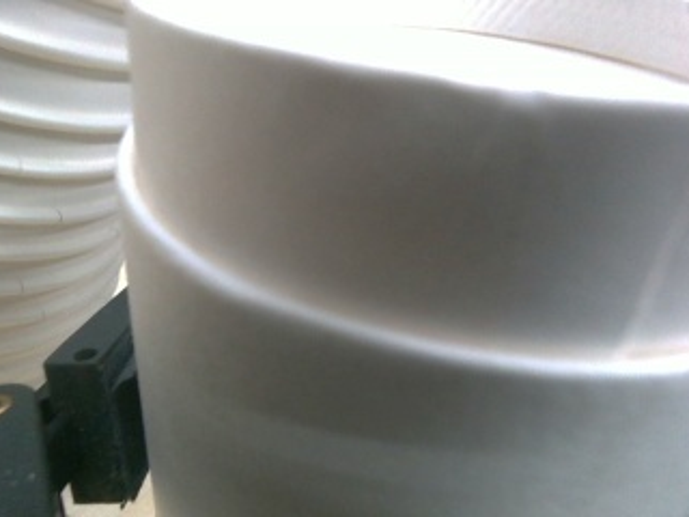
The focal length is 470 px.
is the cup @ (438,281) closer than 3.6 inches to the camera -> yes
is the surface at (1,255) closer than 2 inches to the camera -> no
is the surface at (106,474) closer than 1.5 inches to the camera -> no
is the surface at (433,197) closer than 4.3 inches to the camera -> yes
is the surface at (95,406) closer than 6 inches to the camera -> yes
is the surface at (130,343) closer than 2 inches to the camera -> no
